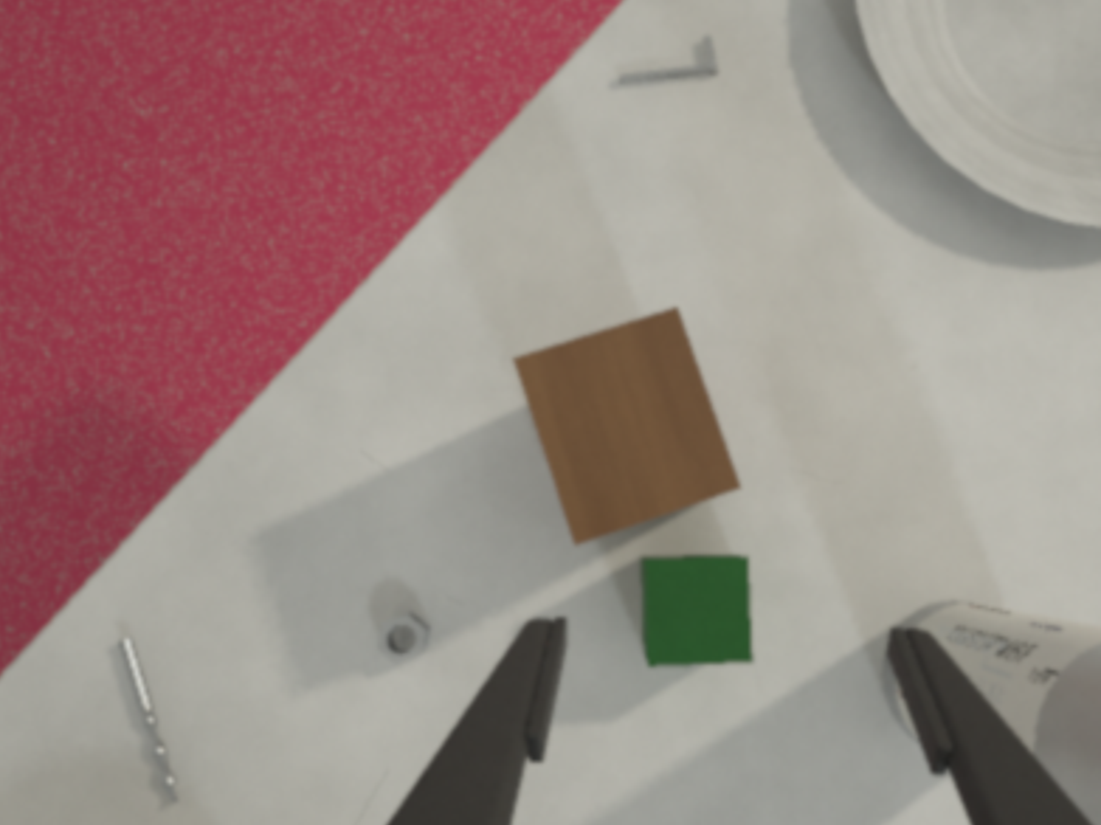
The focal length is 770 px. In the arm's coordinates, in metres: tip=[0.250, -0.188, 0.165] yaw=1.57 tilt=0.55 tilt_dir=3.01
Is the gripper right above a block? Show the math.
Block: at (696, 609)
Where the gripper would land: (662, 580)
Offset right in the picture ≈ 0.012 m
Offset up in the picture ≈ -0.009 m
Picture right, in the arm's axes = (cos(yaw), sin(yaw)) = (cos(1.57), sin(1.57)) = (0.001, 1.000)
Picture up, in the arm's axes = (-sin(yaw), cos(yaw)) = (-1.000, 0.001)
Move = offset right · picture right + offset up · picture up = 0.012 · (0.001, 1.000) + (-0.009) · (-1.000, 0.001) = (0.009, 0.012) m
Target = tip + move = (0.250, -0.188) + (0.009, 0.012) = (0.259, -0.176) m
Distance to move = √(0.009² + 0.012²) = 0.015 m
Lined up (within 0.02 m)? 0.015 < 0.02, so yes
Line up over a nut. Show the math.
Nut: at (392, 649)
Where the gripper would land: (662, 580)
Offset right in the picture ≈ -0.097 m
Offset up in the picture ≈ -0.028 m
Picture right, in the arm's axes = (cos(yaw), sin(yaw)) = (cos(1.57), sin(1.57)) = (0.001, 1.000)
Picture up, in the arm's axes = (-sin(yaw), cos(yaw)) = (-1.000, 0.001)
Move = offset right · picture right + offset up · picture up = -0.097 · (0.001, 1.000) + (-0.028) · (-1.000, 0.001) = (0.028, -0.097) m
Target = tip + move = (0.250, -0.188) + (0.028, -0.097) = (0.278, -0.285) m
Distance to move = √(0.028² + (-0.097)²) = 0.101 m
Lined up before the move (within 0.02 m)? 0.101 ≥ 0.02, so no
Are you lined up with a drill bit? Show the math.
Drill bit: at (147, 713)
Where the gripper would land: (662, 580)
Offset right in the picture ≈ -0.182 m
Offset up in the picture ≈ -0.052 m
Picture right, in the arm's axes = (cos(yaw), sin(yaw)) = (cos(1.57), sin(1.57)) = (0.001, 1.000)
Picture up, in the arm's axes = (-sin(yaw), cos(yaw)) = (-1.000, 0.001)
Move = offset right · picture right + offset up · picture up = -0.182 · (0.001, 1.000) + (-0.052) · (-1.000, 0.001) = (0.052, -0.182) m
Target = tip + move = (0.250, -0.188) + (0.052, -0.182) = (0.302, -0.370) m
Distance to move = √(0.052² + (-0.182)²) = 0.189 m
Lined up (within 0.02 m)? 0.189 ≥ 0.02, so no
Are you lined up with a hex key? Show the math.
Hex key: at (677, 71)
Where the gripper would land: (662, 580)
Offset right in the picture ≈ 0.003 m
Offset up in the picture ≈ 0.207 m
Picture right, in the arm's axes = (cos(yaw), sin(yaw)) = (cos(1.57), sin(1.57)) = (0.001, 1.000)
Picture up, in the arm's axes = (-sin(yaw), cos(yaw)) = (-1.000, 0.001)
Move = offset right · picture right + offset up · picture up = 0.003 · (0.001, 1.000) + 0.207 · (-1.000, 0.001) = (-0.207, 0.003) m
Target = tip + move = (0.250, -0.188) + (-0.207, 0.003) = (0.043, -0.185) m
Distance to move = √((-0.207)² + 0.003²) = 0.207 m
Lined up (within 0.02 m)? 0.207 ≥ 0.02, so no
